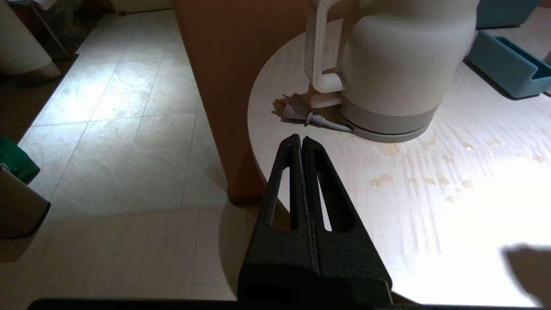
**Estimate how far from the lens pixel 28,257 is. Report lengths in meters. Roughly is fine. Answer in JSON.**
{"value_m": 1.03}

**Pixel 120,217 is it farther from camera than pixel 371,113? Answer in JSON.**
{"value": true}

**What is the distance between the camera and pixel 465,65 in meters? Roughly is fine. Answer in JSON.**
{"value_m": 0.47}

